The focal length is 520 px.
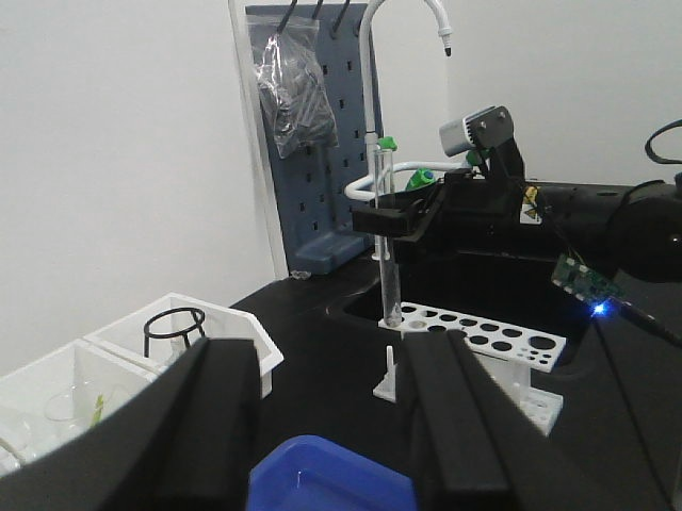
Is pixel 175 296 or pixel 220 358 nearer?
pixel 220 358

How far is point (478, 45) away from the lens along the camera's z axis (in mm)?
1559

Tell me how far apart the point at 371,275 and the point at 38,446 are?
25.96 inches

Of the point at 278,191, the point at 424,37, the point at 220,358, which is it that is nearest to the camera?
the point at 220,358

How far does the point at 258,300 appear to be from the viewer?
1.04m

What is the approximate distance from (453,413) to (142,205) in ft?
2.76

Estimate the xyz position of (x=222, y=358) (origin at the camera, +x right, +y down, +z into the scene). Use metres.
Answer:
(-0.024, 0.027, 0.114)

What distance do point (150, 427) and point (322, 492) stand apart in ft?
1.80

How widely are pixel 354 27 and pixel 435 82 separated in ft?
1.59

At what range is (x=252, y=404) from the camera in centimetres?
10.9

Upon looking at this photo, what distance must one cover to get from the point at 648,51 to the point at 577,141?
11.01 inches

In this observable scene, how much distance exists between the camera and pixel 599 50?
1.37m

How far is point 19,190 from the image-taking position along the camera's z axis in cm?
71.3

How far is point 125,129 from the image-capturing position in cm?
82.4

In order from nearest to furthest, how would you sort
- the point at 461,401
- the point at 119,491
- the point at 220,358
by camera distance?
1. the point at 119,491
2. the point at 461,401
3. the point at 220,358

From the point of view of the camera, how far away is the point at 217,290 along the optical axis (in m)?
1.01

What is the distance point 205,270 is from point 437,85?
1.00 m

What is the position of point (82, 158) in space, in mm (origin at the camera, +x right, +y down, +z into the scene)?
(-368, -113, 775)

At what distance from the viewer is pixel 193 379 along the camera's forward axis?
10.4 centimetres

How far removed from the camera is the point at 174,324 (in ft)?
2.51

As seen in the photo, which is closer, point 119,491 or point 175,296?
point 119,491

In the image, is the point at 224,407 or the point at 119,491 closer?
the point at 119,491

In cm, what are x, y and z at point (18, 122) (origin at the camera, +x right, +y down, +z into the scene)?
(-41.8, -14.9, 70.3)
